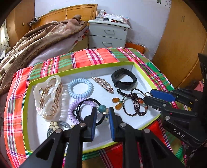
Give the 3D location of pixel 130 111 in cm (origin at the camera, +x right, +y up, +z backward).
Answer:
(5.6, -4.5, -14.8)

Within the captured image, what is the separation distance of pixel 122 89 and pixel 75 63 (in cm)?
14.8

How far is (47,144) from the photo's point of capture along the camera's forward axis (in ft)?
0.15

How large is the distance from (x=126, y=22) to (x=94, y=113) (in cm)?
110.7

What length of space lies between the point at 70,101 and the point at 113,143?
0.11 meters

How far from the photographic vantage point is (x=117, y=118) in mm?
92

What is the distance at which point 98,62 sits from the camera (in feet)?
0.73

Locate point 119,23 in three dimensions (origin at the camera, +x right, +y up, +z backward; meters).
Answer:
(0.164, 0.636, -0.565)

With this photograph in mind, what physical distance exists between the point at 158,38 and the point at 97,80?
138.6 cm

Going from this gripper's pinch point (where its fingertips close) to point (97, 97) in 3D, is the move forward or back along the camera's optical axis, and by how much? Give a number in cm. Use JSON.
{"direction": "forward", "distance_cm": 3.0}

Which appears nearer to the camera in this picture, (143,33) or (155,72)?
(155,72)

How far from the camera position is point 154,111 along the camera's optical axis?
0.498 feet

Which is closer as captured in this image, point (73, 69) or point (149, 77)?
point (73, 69)

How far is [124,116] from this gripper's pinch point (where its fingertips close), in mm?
47

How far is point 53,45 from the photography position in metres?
0.36

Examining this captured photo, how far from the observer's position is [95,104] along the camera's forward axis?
15.0 centimetres

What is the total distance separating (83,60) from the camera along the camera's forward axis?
21.8 centimetres

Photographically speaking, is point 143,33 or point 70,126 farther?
point 143,33

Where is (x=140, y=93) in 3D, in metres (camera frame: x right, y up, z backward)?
(0.093, -0.012, -0.177)

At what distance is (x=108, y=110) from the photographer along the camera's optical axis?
0.13 metres

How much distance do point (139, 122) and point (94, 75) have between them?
0.15 m

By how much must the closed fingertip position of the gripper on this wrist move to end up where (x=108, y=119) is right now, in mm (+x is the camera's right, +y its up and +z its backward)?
(10, -20, -5)

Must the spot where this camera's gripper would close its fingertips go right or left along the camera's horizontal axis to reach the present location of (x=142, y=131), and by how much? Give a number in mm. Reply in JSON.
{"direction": "right", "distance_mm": 41}

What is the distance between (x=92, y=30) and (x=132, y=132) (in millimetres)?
856

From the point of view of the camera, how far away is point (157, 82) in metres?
0.20

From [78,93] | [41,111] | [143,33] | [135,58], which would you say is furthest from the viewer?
[143,33]

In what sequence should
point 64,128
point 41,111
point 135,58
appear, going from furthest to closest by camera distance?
point 135,58
point 64,128
point 41,111
